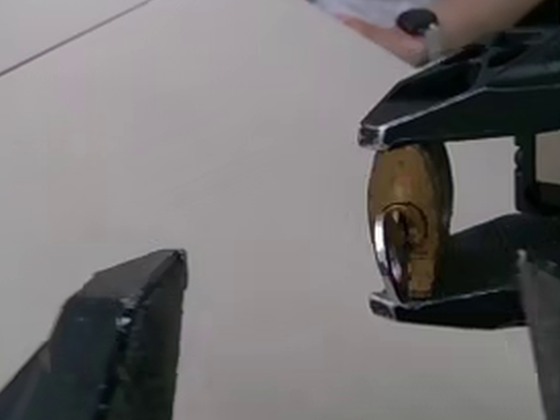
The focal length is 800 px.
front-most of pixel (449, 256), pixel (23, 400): pixel (23, 400)
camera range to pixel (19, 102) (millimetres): 339
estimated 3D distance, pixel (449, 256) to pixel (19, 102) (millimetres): 244
